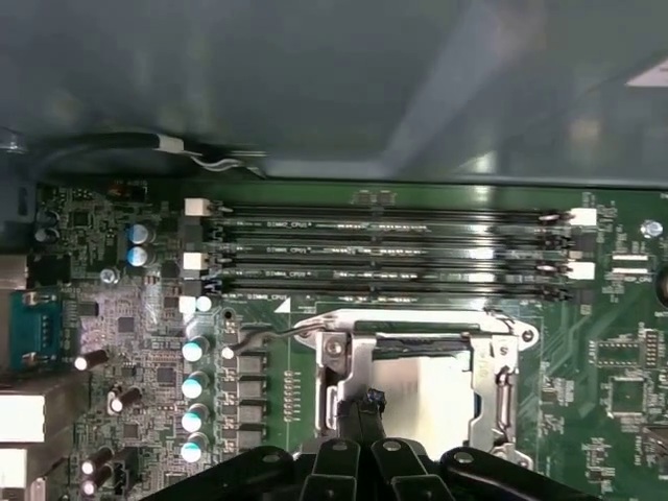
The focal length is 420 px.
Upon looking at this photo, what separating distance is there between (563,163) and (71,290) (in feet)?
0.652

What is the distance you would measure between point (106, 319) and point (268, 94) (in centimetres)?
13.2

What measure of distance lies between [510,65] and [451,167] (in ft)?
0.272

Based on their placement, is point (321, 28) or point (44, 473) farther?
point (44, 473)

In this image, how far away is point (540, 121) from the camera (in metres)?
0.097

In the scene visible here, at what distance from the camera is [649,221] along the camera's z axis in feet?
0.580

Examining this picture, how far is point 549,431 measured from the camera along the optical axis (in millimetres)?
178

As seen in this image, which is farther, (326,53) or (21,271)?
(21,271)

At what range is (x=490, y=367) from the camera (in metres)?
0.171

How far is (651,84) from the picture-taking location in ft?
0.240

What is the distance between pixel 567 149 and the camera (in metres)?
0.123

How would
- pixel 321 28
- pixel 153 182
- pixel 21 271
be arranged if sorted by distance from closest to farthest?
pixel 321 28
pixel 21 271
pixel 153 182

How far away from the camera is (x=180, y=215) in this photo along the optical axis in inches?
6.84

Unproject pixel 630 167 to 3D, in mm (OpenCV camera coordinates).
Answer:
(104, -31, 143)

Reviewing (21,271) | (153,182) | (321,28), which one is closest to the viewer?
(321,28)

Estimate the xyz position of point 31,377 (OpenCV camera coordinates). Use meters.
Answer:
(-0.118, 0.047, 0.160)

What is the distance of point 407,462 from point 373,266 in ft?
0.290

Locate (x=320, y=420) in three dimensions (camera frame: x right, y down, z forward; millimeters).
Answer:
(-5, 68, 170)

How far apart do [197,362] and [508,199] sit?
5.84 inches

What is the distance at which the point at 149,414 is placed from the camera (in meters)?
0.176

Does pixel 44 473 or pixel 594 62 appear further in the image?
pixel 44 473

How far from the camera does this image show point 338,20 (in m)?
0.061

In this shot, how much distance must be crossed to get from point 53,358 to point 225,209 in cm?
9.8
